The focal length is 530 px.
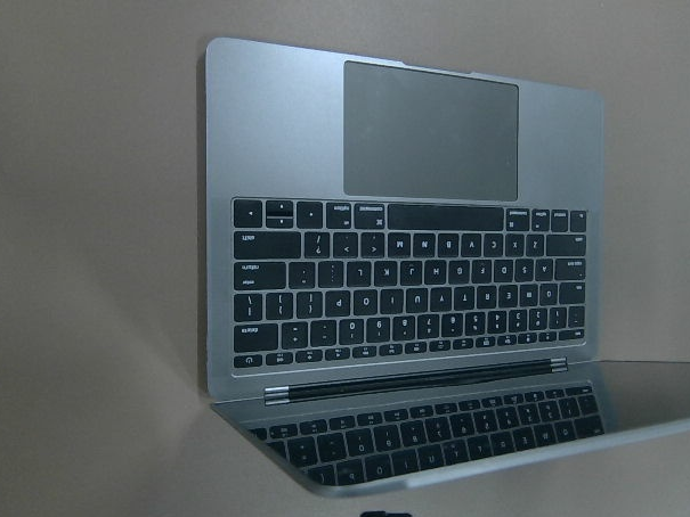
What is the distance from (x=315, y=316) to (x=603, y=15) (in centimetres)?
33.9

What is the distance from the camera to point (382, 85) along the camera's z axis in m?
0.34

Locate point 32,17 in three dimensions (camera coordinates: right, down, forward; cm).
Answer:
(-16.4, -12.7, 27.8)

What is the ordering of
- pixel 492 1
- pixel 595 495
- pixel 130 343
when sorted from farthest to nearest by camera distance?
pixel 595 495 → pixel 492 1 → pixel 130 343

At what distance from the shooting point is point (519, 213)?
38.8cm

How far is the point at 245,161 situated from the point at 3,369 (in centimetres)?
17.1

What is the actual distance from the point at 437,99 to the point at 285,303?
172 millimetres

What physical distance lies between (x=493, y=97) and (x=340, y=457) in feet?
0.98

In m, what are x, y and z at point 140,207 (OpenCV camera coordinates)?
(-0.115, -0.029, 0.301)

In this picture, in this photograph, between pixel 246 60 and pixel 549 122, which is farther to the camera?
pixel 549 122

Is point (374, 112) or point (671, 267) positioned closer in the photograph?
point (374, 112)

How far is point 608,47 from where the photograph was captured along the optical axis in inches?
16.87

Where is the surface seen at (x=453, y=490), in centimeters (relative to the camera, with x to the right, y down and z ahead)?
(7.9, 17.0, 38.7)

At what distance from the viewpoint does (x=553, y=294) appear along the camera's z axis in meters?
0.40

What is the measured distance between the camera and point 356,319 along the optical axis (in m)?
0.34

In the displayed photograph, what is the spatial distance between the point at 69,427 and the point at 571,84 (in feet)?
1.38

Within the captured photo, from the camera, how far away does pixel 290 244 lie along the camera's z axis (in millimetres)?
325

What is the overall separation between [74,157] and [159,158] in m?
0.04

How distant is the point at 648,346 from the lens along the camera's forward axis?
0.46 metres

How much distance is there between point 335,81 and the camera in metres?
0.33

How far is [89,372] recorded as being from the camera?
29.5 cm

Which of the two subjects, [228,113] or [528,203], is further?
[528,203]

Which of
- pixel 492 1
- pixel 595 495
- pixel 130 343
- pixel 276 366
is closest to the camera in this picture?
pixel 130 343
